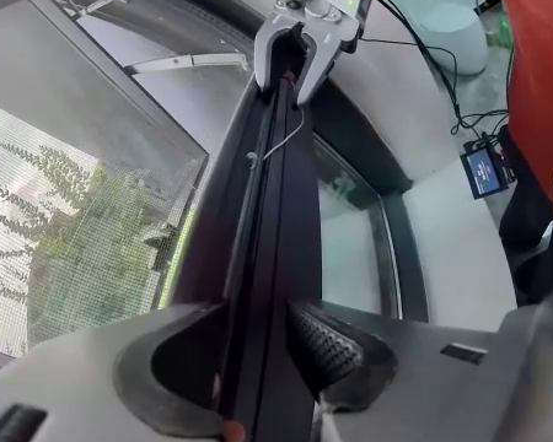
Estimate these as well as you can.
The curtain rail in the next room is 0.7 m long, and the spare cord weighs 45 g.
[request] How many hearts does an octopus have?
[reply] Three
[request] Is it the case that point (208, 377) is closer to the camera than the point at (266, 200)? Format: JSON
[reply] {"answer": true}
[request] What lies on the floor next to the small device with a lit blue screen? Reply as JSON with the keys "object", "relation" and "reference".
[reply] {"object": "black cables", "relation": "next to", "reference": "small device with a lit blue screen"}
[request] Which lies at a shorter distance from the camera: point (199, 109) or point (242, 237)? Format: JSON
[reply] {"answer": "point (242, 237)"}
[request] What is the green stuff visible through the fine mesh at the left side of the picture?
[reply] Plants
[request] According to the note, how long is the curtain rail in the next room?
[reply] The curtain rail in the next room is 0.7 m long.
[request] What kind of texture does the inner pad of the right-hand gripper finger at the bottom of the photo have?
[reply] A bumpy, grid-like texture
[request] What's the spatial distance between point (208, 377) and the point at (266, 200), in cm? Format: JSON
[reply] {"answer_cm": 11.2}
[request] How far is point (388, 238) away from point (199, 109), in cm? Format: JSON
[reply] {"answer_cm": 81.0}
